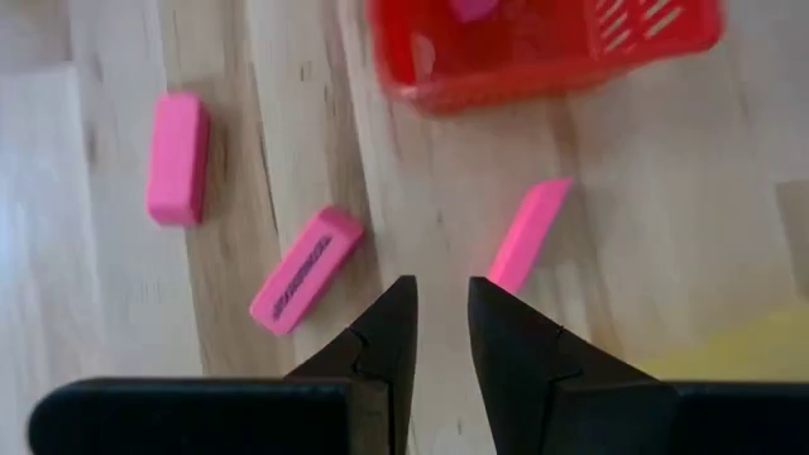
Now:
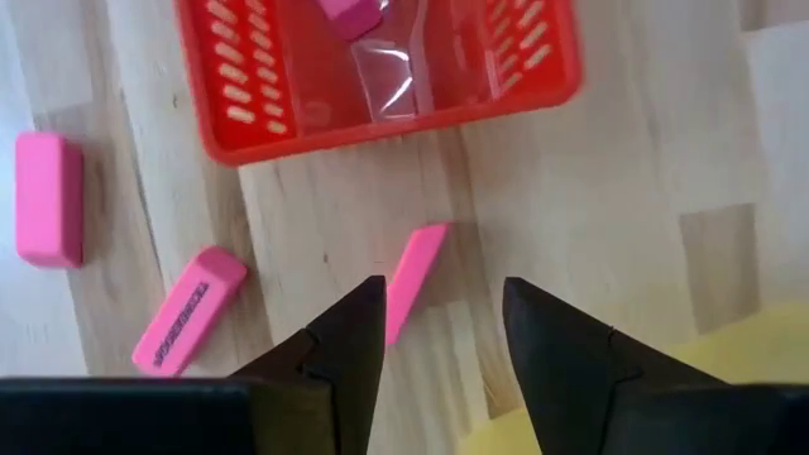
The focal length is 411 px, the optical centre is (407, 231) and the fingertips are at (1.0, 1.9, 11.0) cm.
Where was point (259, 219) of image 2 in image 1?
[376, 180]
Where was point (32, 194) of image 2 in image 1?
[167, 151]
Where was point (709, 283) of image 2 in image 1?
out of view
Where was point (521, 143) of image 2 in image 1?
[623, 112]
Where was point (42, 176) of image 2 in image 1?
[178, 135]
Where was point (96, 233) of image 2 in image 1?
[217, 193]
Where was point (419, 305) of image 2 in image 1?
[536, 264]
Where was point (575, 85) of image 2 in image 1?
[716, 33]
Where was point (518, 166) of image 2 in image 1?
[621, 133]
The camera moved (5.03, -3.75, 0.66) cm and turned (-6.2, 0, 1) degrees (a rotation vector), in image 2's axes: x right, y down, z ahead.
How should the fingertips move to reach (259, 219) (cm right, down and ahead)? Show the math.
Match in image 1: (376, 180)
Lens distortion: small
Without the rotation = (376, 180) rotated by (6.2, 0, -1) degrees = (374, 135)
Disparity in x = 374 - 259 = 115 px
Pixels from centre = 374 - 407 = -33 px
Depth = (focal length · move right - pixels from centre · move ahead) / disparity = (411 · 5.03 - (-33) · 0.66) / 115 = (2067.33 - (-21.78)) / 115 = 2089.11 / 115 = 18.2 cm
Right of the camera = (x - centre x) · depth / focal length = (259 - 407) · 18.2 / 411 = -6.6 cm
Down from the camera = (y - centre y) · depth / focal length = (219 - 231) · 18.2 / 411 = -0.5 cm
Offset = (right, down, depth) - fingertips = (-6.6, -0.5, 18.2) - (1.0, 1.9, 11.0) = (-7.6, -2.4, 7.2) cm
Between the fingers? no
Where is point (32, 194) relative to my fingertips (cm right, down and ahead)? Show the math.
Match in image 1: (167, 151)
Lens distortion: small
Without the rotation = (167, 151) rotated by (6.2, 0, -1) degrees = (159, 108)
Disparity in x = 159 - 32 = 127 px
Pixels from centre = 159 - 407 = -248 px
Depth = (focal length · move right - pixels from centre · move ahead) / disparity = (411 · 5.03 - (-248) · 0.66) / 127 = (2067.33 - (-163.68)) / 127 = 2231.01 / 127 = 17.6 cm
Right of the camera ≈ -16.3 cm
Down from the camera ≈ -1.6 cm
Offset = (right, down, depth) - fingertips = (-16.3, -1.6, 17.6) - (1.0, 1.9, 11.0) = (-17.3, -3.5, 6.6) cm
Between the fingers? no
